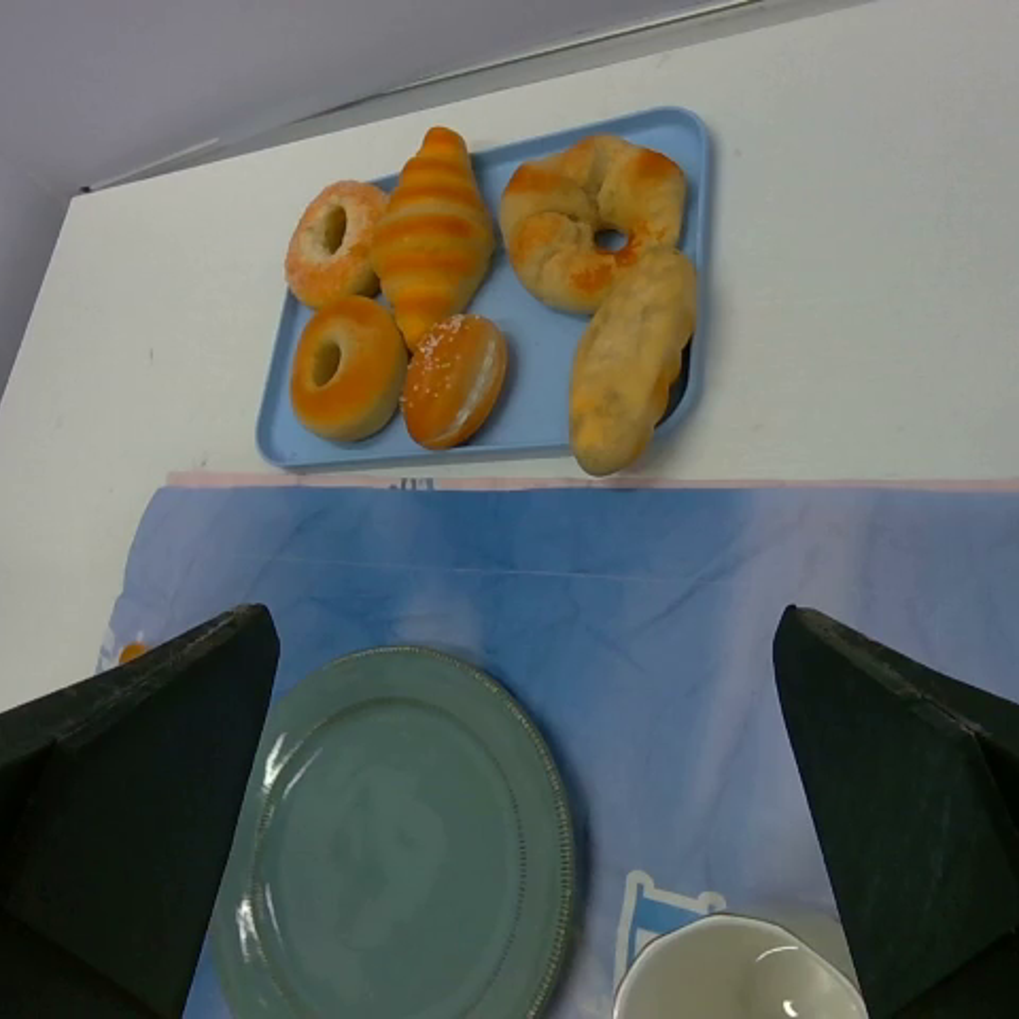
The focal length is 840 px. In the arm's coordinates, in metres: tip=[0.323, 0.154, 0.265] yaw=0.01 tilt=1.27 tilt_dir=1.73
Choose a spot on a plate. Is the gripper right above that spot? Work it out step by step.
Plate: pixel (400, 839)
Going straight down, the gripper lands at: (785, 750)
Error right in the picture ≈ -0.195 m
Error up in the picture ≈ -0.037 m
Picture right, in the arm's axes = (cos(yaw), sin(yaw)) = (cos(0.01), sin(0.01)) = (1.000, 0.010)
Picture up, in the arm's axes = (-sin(yaw), cos(yaw)) = (-0.010, 1.000)
Move = error right × picture right + error up × picture up = -0.195 × (1.000, 0.010) + (-0.037) × (-0.010, 1.000) = (-0.195, -0.039) m
Goal = tip + move = (0.323, 0.154) + (-0.195, -0.039) = (0.128, 0.115) m
Distance to move = √((-0.195)² + (-0.039)²) = 0.199 m
Lined up (within 0.02 m)? 0.199 ≥ 0.02, so no
